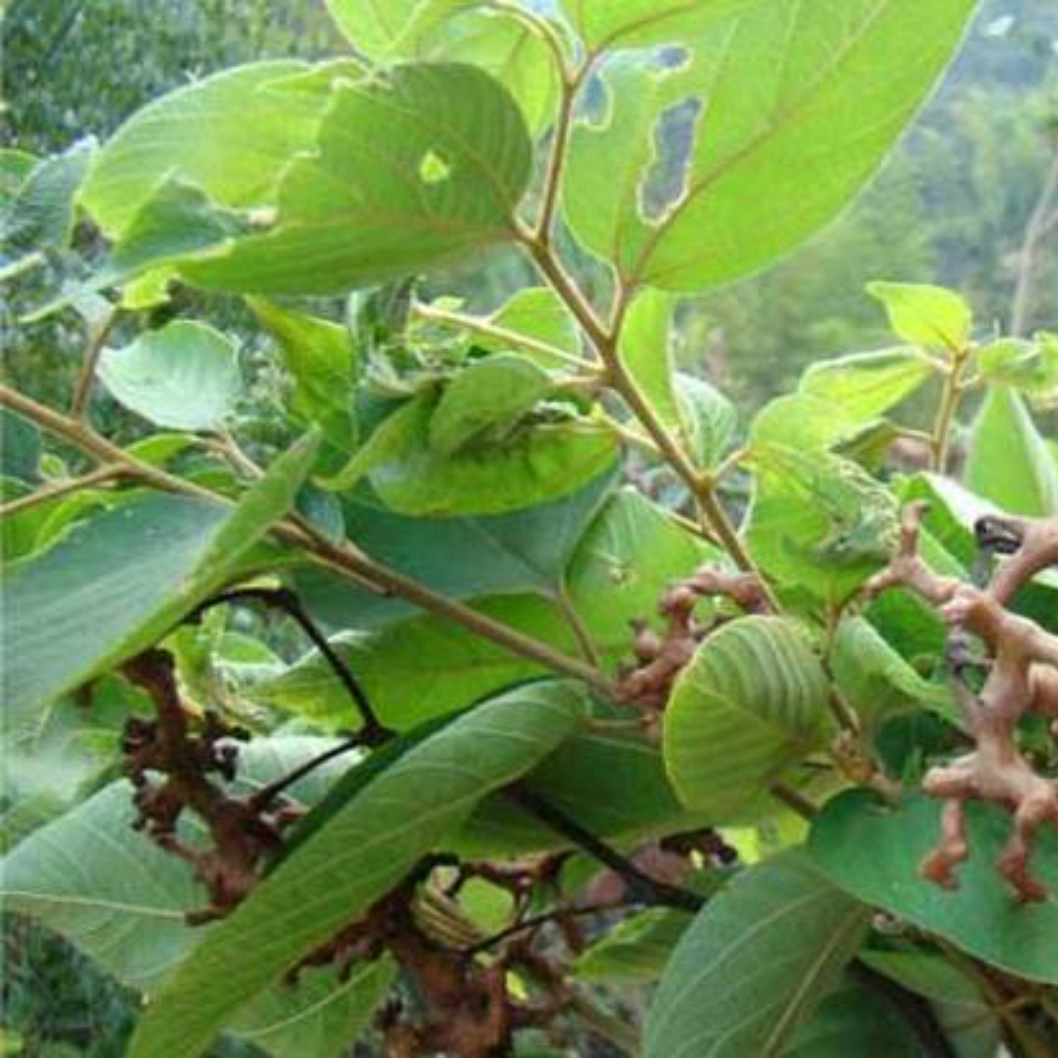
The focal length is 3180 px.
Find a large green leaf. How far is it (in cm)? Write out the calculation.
Position in the image: (388, 185)
Edge pixels: (208, 288), (516, 106)
Size in the image = sqrt((516 - 208)^2 + (288 - 106)^2) = 358 px
Real size ≈ 7.3 cm
Depth = focal length * real size / size in the image = 3180 * 7.3 / 358 = 64.8 cm
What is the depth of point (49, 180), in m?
0.710
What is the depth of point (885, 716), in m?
0.710
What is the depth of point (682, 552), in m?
0.776
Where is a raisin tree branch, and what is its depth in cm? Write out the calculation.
Position in the image: (605, 854)
Edge pixels: (508, 787), (698, 910)
Size in the image = sqrt((698 - 508)^2 + (910 - 787)^2) = 226 px
Real size ≈ 5.4 cm
Depth = focal length * real size / size in the image = 3180 * 5.4 / 226 = 76.0 cm
